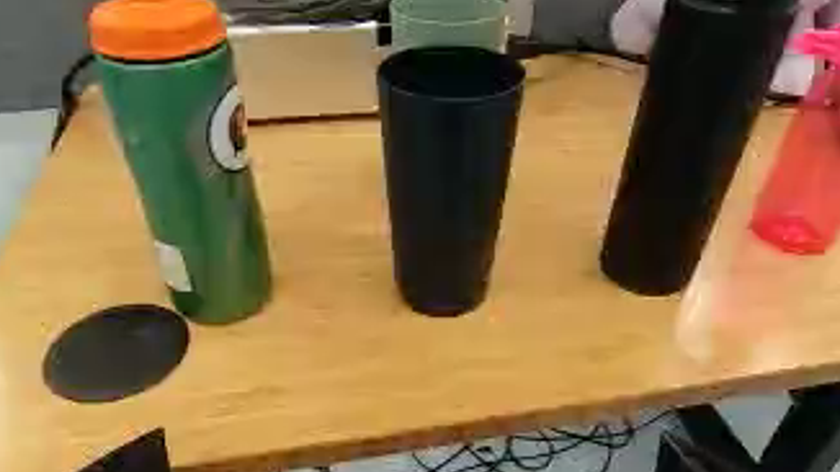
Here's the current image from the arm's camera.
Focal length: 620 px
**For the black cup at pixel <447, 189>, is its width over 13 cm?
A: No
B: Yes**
A: No

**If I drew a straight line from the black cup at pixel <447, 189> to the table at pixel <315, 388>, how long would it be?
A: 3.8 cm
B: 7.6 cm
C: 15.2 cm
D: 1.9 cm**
C: 15.2 cm

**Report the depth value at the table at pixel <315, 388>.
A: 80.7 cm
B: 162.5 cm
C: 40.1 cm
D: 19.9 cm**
C: 40.1 cm

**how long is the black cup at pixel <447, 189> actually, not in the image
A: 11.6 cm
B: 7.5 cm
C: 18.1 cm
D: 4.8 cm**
C: 18.1 cm

